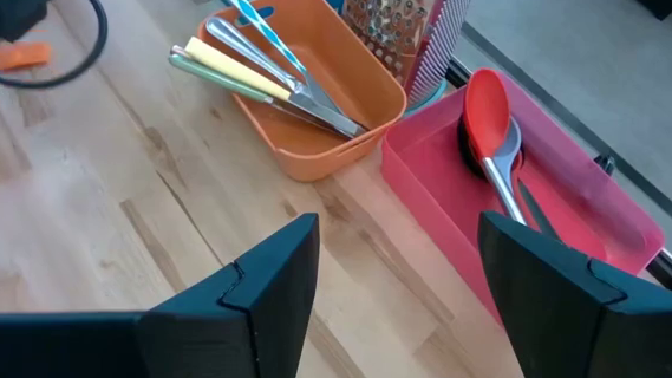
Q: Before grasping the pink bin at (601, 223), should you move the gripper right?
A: yes
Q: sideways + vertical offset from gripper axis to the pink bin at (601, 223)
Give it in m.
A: right by 0.252 m; down by 0.157 m
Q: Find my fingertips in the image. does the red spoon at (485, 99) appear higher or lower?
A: higher
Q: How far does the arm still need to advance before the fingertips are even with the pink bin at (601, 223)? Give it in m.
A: 0.289 m
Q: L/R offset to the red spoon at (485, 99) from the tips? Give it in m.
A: right by 0.117 m
